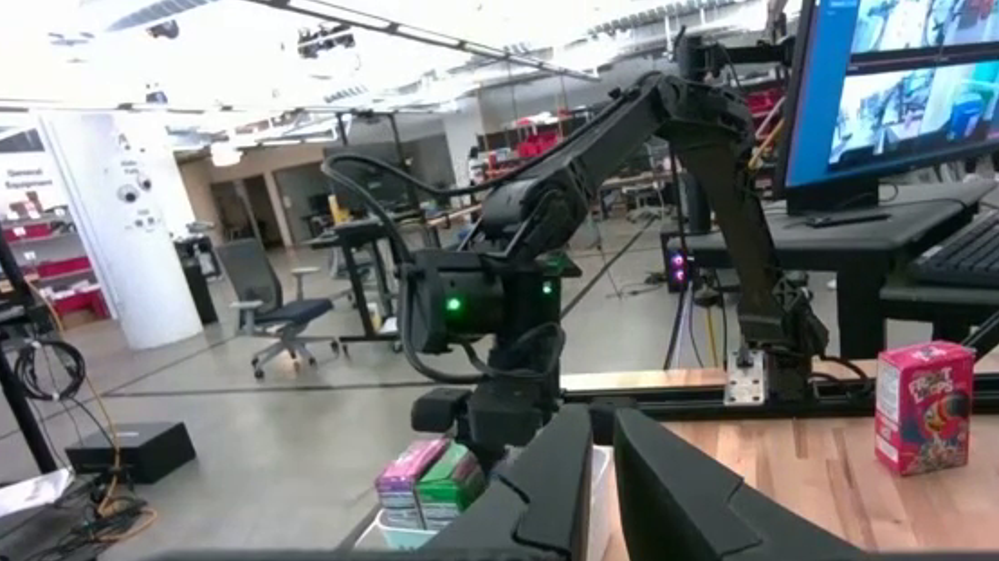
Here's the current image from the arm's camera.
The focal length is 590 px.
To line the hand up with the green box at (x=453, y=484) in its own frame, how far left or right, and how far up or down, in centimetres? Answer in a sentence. Aligning the claw with the green box at (x=453, y=484) in the end effector's frame takes 8.8 centimetres left and 22.8 centimetres down.
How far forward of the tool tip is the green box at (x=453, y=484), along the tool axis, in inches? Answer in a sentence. Moving straight along its axis, the tool tip reaches the level of the green box at (x=453, y=484) after 12.1 inches.
